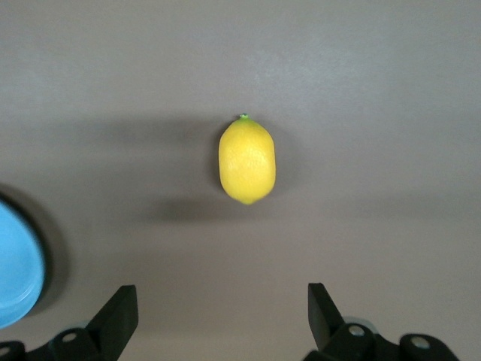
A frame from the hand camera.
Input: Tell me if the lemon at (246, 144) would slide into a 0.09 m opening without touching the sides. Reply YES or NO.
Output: YES.
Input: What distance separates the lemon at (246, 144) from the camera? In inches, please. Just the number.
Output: 10.8
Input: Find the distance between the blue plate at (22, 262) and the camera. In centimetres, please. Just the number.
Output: 36.5
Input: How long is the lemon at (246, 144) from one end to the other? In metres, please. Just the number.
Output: 0.094
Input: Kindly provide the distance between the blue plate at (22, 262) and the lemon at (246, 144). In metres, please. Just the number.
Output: 0.326
